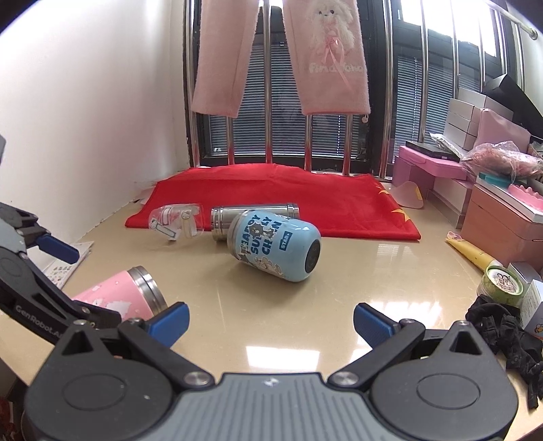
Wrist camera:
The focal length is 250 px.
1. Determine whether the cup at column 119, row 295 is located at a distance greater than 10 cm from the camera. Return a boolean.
true
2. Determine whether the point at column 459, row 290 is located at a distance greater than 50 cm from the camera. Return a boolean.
false
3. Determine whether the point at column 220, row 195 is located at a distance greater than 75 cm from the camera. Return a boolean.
false
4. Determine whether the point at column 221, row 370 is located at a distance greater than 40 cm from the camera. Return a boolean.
false
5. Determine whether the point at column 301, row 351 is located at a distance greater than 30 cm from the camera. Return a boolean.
false
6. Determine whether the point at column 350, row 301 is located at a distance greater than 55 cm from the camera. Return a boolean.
false
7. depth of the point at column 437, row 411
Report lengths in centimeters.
roughly 3.7 cm
